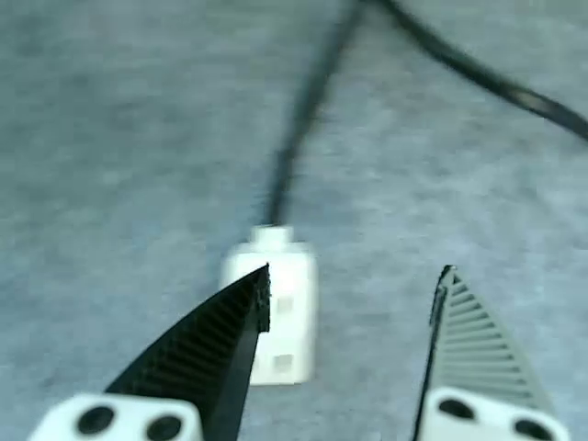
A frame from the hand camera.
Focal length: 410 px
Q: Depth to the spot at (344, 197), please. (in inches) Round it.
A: 6 in.
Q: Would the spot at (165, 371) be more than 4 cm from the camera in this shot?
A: Yes.
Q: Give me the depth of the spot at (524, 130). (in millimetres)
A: 143 mm.
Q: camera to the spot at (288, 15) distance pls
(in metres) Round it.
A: 0.14 m.
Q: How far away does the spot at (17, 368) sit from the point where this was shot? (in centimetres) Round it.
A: 18 cm.
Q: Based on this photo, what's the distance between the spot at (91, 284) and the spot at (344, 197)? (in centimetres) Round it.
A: 11 cm.
